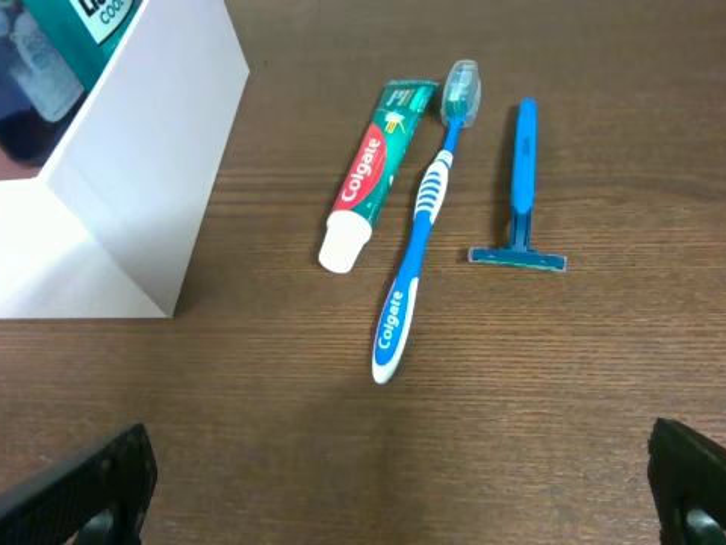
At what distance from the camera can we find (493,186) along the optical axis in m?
0.25

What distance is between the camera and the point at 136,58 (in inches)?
8.21

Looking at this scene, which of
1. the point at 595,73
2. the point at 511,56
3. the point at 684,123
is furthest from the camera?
the point at 511,56

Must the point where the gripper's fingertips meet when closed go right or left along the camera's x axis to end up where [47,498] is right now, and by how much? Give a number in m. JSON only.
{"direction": "left", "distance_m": 0.049}

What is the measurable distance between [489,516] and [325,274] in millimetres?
126

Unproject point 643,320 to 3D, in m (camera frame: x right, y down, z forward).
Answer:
(0.120, 0.020, 0.202)

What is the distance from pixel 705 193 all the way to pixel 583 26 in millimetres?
156

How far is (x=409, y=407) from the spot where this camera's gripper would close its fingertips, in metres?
0.10

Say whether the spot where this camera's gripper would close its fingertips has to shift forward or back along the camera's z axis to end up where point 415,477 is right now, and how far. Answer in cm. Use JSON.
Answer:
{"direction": "forward", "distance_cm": 8.7}

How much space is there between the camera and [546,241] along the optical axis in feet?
0.76

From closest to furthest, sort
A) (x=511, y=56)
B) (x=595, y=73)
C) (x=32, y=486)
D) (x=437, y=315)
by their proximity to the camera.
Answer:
(x=32, y=486)
(x=437, y=315)
(x=595, y=73)
(x=511, y=56)

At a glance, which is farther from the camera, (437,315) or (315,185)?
(315,185)

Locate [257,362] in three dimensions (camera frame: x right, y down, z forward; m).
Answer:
(-0.046, 0.039, 0.218)

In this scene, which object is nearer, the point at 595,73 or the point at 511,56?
the point at 595,73

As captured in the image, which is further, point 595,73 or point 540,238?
point 595,73

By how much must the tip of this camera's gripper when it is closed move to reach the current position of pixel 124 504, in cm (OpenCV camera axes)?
(-4.7, 0.6, -0.7)

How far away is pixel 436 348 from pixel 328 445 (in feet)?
0.19

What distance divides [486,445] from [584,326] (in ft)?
0.22

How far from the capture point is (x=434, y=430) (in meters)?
0.19

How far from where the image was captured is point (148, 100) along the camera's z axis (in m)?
0.22

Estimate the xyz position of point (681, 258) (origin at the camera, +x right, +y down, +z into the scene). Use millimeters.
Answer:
(146, -7, 215)

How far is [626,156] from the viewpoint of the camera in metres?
0.25

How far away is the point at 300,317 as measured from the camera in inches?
8.97

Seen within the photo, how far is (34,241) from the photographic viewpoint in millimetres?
189

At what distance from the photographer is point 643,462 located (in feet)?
0.57

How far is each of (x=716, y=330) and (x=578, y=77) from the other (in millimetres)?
174

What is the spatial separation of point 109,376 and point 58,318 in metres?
0.05
